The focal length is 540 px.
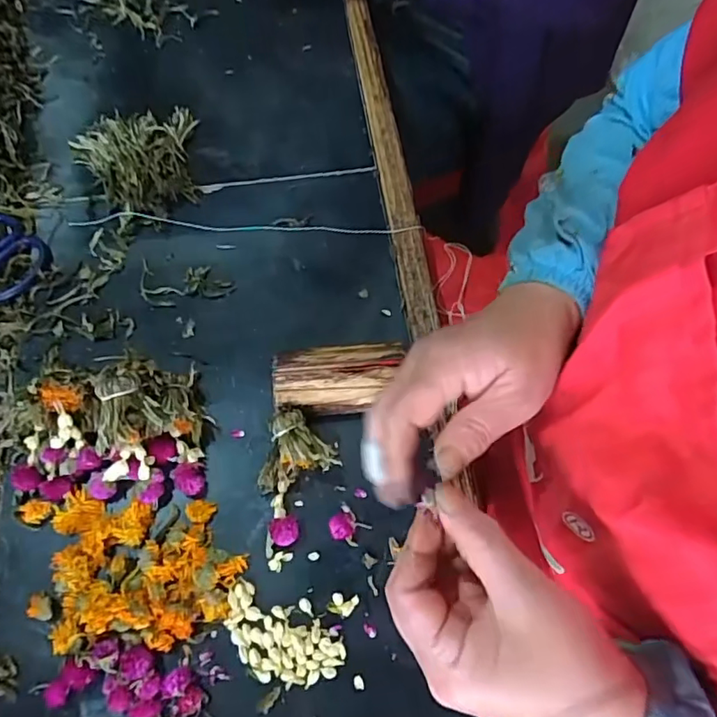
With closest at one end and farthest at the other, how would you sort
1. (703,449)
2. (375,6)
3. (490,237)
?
(703,449)
(375,6)
(490,237)

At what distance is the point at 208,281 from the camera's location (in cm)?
45.0

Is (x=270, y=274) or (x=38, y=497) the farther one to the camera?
(x=270, y=274)

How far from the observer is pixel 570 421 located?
28.3cm

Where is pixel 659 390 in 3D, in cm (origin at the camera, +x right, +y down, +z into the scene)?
(13.7, 1.5, 25.3)

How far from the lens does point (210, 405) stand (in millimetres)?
412

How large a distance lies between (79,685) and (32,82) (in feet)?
1.801

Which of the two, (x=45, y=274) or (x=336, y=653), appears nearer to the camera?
(x=336, y=653)

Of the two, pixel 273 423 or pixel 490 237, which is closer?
pixel 273 423

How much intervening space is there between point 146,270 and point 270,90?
0.250 m

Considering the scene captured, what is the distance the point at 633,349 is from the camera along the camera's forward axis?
26.0cm

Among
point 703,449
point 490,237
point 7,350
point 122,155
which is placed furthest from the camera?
point 490,237

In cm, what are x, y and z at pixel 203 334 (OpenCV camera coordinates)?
(-12.5, -1.9, 43.2)

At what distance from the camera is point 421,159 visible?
70.3 cm

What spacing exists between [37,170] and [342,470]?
15.69 inches

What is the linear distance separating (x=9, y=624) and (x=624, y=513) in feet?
1.224

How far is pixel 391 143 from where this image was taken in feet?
1.689

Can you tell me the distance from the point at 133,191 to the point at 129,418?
8.75 inches

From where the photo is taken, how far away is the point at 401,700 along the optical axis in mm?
330

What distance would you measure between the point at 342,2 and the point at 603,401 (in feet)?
1.796

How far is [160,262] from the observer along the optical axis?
0.456 meters

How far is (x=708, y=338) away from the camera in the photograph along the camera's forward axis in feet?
0.769

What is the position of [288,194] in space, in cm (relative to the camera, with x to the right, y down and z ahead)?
(-6.5, -14.9, 49.6)
